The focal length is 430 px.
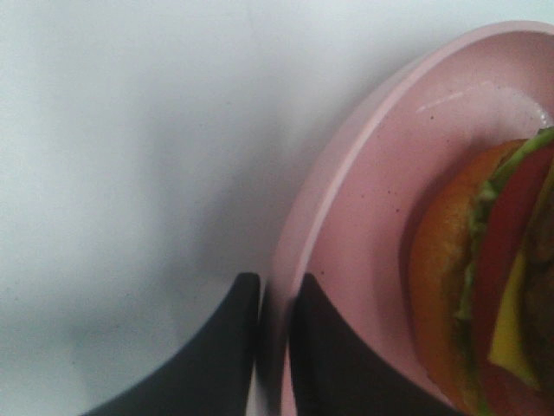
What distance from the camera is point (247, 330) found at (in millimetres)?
98

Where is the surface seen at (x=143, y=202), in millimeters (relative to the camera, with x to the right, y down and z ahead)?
(-39, 3, 125)

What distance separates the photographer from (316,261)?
0.130 m

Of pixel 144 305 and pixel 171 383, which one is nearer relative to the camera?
pixel 171 383

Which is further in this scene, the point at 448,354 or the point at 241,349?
the point at 448,354

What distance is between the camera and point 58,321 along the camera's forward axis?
0.385 feet

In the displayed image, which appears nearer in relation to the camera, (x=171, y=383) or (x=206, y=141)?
(x=171, y=383)

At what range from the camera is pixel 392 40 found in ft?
0.538

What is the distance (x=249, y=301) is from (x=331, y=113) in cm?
7.9

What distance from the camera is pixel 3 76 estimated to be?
0.112m

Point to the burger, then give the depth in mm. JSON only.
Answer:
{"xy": [493, 287], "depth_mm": 122}

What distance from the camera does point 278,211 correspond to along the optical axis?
14.6cm

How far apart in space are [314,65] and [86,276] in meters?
0.099

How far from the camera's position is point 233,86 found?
137 millimetres

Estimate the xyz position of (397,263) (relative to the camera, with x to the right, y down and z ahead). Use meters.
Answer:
(0.041, 0.024, 0.149)

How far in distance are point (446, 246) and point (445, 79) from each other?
0.054 meters

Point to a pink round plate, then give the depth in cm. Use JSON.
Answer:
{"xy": [372, 217], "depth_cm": 14.2}

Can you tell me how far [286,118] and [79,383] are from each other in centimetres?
9.9

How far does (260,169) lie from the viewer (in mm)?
142
